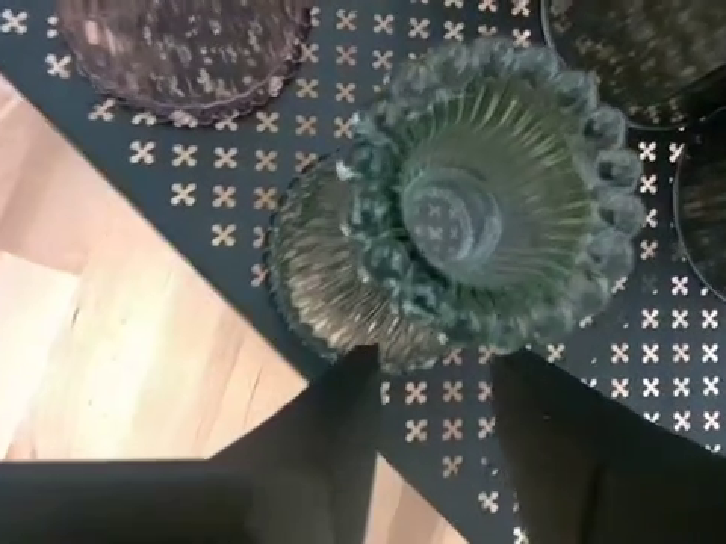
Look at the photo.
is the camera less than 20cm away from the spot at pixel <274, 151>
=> Yes
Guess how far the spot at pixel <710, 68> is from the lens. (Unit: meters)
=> Approx. 0.12m
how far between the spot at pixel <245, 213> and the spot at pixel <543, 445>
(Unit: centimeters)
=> Approx. 10cm
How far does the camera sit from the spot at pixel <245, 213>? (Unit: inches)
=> Approx. 6in
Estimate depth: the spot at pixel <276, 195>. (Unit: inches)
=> Approx. 6in
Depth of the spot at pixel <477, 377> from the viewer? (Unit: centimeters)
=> Approx. 15cm
